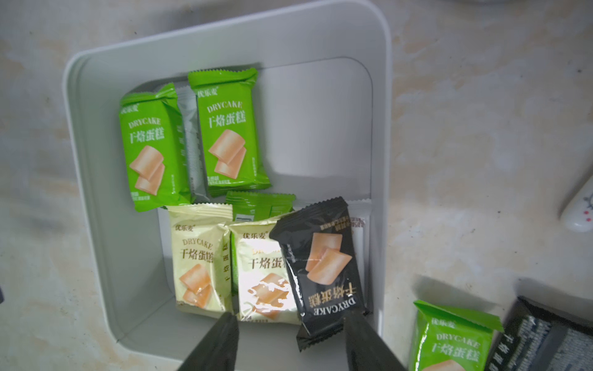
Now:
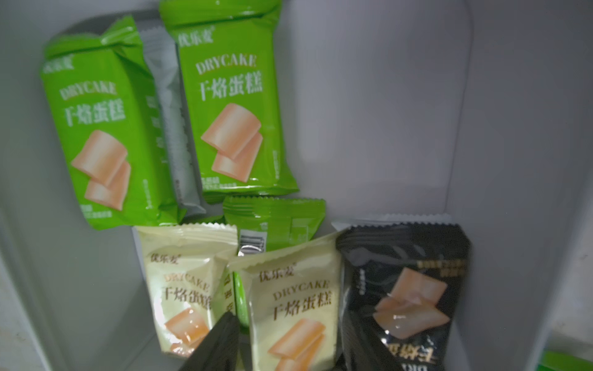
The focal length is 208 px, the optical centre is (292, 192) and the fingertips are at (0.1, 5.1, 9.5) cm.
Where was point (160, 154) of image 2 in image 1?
[182, 159]
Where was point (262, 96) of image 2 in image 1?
[245, 125]
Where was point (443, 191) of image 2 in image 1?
[367, 182]
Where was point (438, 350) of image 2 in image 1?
[354, 281]
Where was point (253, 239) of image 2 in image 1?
[244, 219]
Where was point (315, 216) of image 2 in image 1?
[287, 205]
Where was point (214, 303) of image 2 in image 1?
[215, 259]
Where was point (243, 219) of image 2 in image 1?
[239, 207]
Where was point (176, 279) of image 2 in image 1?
[190, 242]
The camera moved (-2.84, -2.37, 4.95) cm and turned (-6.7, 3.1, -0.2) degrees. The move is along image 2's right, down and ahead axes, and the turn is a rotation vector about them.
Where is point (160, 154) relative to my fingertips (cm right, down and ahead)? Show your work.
Same point in image 1: (182, 159)
Lens distortion: small
Without the rotation = (182, 159) rotated by (6.7, -3.1, 0.2) degrees = (164, 132)
Parallax in y = 132 - 154 = -22 px
Pixels from centre = 132 - 192 = -60 px
Depth = (focal length * move down - pixels from centre * move ahead) / parallax = (208 * (-2.37) - (-60) * 4.95) / (-22) = (-492.96 - (-297)) / (-22) = -195.96 / (-22) = 8.9 cm
Right of the camera = (x - centre x) * depth / focal length = (160 - 292) * 8.9 / 208 = -5.6 cm
Down from the camera = (y - centre y) * depth / focal length = (154 - 192) * 8.9 / 208 = -1.6 cm
From the fingertips = (right, down, depth) - fingertips = (-5.6, -1.6, 8.9) - (0.1, 5.1, 9.5) = (-5.7, -6.7, -0.6) cm
Between the fingers? no
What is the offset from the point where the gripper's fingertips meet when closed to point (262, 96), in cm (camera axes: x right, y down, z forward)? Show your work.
Same point in image 1: (245, 125)
Lens distortion: small
Without the rotation = (245, 125) rotated by (6.7, -3.1, 0.2) degrees = (231, 96)
Parallax in x = 231 - 262 = -31 px
Pixels from centre = 231 - 292 = -61 px
Depth = (focal length * move right - pixels from centre * move ahead) / parallax = (208 * (-2.84) - (-61) * 4.95) / (-31) = (-590.72 - (-301.95)) / (-31) = -288.77 / (-31) = 9.3 cm
Right of the camera: about -1.4 cm
Down from the camera: about -4.0 cm
From the fingertips = (right, down, depth) - fingertips = (-1.4, -4.0, 9.3) - (0.1, 5.1, 9.5) = (-1.5, -9.1, -0.2) cm
Between the fingers? no
